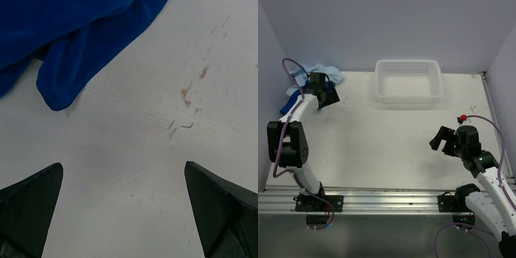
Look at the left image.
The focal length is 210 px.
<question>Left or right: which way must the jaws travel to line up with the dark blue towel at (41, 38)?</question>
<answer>left</answer>
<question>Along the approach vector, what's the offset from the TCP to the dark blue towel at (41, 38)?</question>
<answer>10.3 cm</answer>
